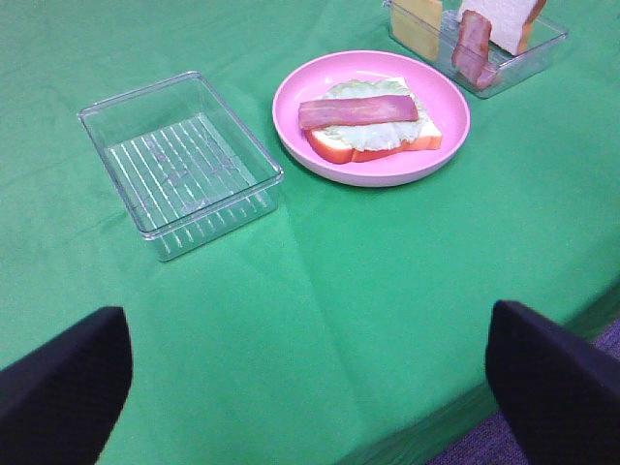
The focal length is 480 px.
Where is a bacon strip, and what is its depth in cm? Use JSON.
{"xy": [320, 113], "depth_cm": 50.7}
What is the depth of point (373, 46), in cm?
64.7
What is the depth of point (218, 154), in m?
0.512
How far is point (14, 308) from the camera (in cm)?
39.7
